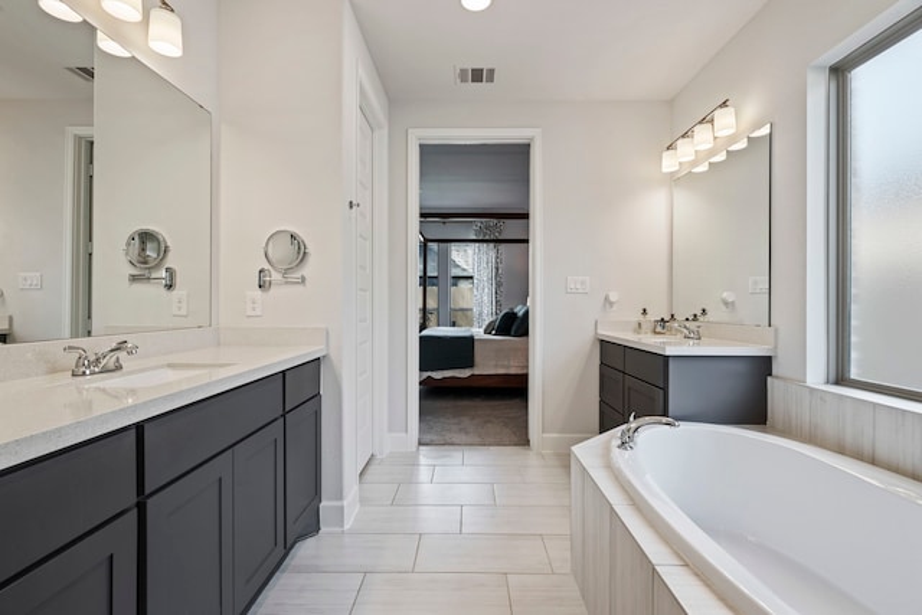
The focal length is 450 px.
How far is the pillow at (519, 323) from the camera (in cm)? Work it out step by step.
Edge pixels: (522, 306), (522, 337)
Physical size ≈ 35.6 cm
Size in pixels = 337 − 306 = 31 px
Distance = focal length × physical size / size in pixels = 450 × 35.6 / 31 = 516.8 cm
